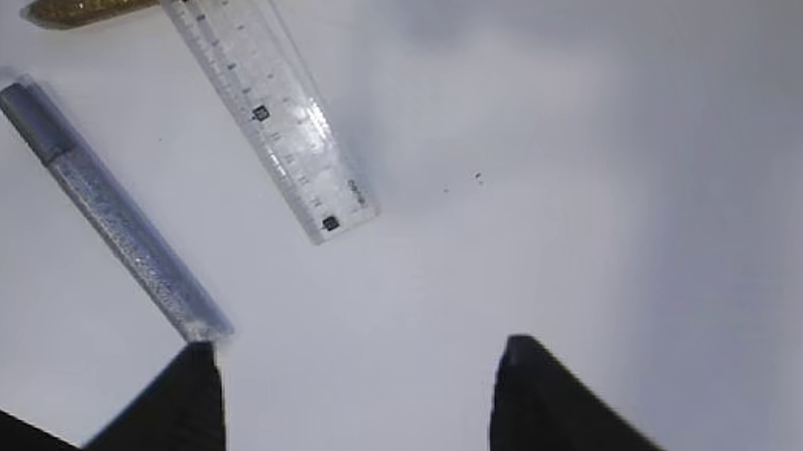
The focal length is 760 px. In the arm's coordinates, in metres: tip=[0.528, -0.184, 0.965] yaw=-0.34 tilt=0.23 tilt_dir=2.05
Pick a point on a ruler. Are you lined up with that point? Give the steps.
Ruler: at (233, 53)
Where the gripper would land: (422, 149)
Gap right in the image ≈ -0.071 m
Gap up in the image ≈ 0.034 m
Image right, in the arm's axes = (cos(yaw), sin(yaw)) = (cos(-0.34), sin(-0.34)) = (0.943, -0.333)
Image up, in the arm's axes = (-sin(yaw), cos(yaw)) = (0.333, 0.943)
Move = gap right × image right + gap up × image up = -0.071 × (0.943, -0.333) + 0.034 × (0.333, 0.943) = (-0.056, 0.056) m
New position = tip + move = (0.528, -0.184) + (-0.056, 0.056) = (0.472, -0.128) m
Length of the move = √((-0.056)² + 0.056²) = 0.079 m
Lined up (within 0.02 m)? 0.079 ≥ 0.02, so no
